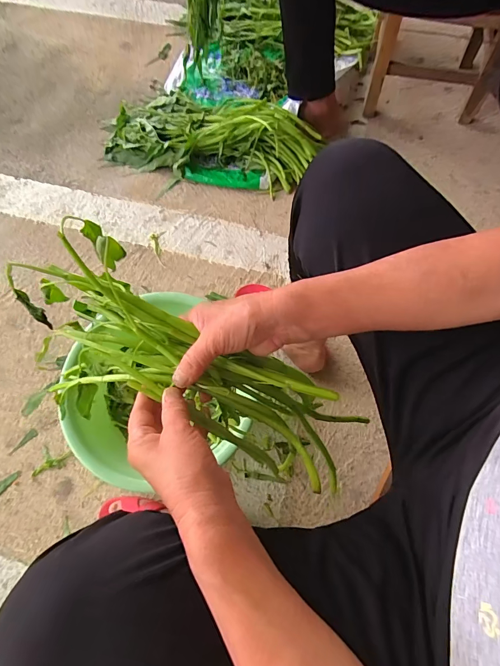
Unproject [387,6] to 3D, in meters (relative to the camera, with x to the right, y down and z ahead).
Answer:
(0.271, -0.646, 0.732)

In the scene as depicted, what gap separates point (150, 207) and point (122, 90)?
0.389 meters

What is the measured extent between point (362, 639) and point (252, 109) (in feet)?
3.249

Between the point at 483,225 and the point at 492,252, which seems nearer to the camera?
the point at 492,252

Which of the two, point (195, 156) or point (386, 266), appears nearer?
point (386, 266)

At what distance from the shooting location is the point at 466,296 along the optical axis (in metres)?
0.297

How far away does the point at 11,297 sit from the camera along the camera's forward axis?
80.0 cm

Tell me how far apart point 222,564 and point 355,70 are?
1268 mm

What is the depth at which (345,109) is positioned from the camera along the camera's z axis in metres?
1.020

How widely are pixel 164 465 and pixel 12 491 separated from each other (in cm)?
58.8

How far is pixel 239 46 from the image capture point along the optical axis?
108.3 centimetres

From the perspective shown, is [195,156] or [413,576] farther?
[195,156]

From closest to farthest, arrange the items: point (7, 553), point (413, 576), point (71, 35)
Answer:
point (413, 576) → point (7, 553) → point (71, 35)

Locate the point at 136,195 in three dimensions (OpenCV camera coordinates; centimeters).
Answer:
(-28.5, -34.5, 91.2)

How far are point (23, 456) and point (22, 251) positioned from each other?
1.506ft

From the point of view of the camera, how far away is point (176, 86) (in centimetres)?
100.2

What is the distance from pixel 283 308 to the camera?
1.034 feet

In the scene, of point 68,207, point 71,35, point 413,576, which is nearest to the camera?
point 413,576

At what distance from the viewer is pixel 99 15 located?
42.54 inches

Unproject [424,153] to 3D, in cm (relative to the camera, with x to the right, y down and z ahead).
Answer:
(45.6, -47.1, 96.7)

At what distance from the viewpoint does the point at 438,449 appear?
0.332 meters

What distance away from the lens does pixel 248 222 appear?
0.897m

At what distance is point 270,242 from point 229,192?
17.3cm
